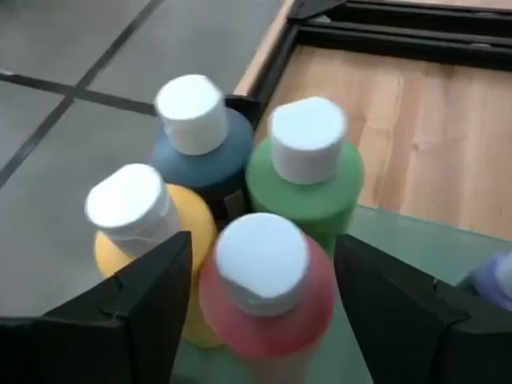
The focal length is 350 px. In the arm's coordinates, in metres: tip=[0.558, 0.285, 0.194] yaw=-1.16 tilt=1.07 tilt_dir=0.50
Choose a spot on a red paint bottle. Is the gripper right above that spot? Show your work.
Red paint bottle: at (266, 288)
Spot straight below the gripper: (266, 256)
Gap right in the picture ≈ -0.001 m
Gap up in the picture ≈ -0.014 m
Picture right, in the arm's axes = (cos(yaw), sin(yaw)) = (cos(-1.16), sin(-1.16)) = (0.399, -0.917)
Picture up, in the arm's axes = (-sin(yaw), cos(yaw)) = (0.917, 0.399)
Move = gap right × picture right + gap up × picture up = -0.001 × (0.399, -0.917) + (-0.014) × (0.917, 0.399) = (-0.013, -0.005) m
Goal = tip + move = (0.558, 0.285) + (-0.013, -0.005) = (0.545, 0.280) m
Distance to move = √((-0.013)² + (-0.005)²) = 0.014 m
Lined up (within 0.02 m)? 0.014 < 0.02, so yes
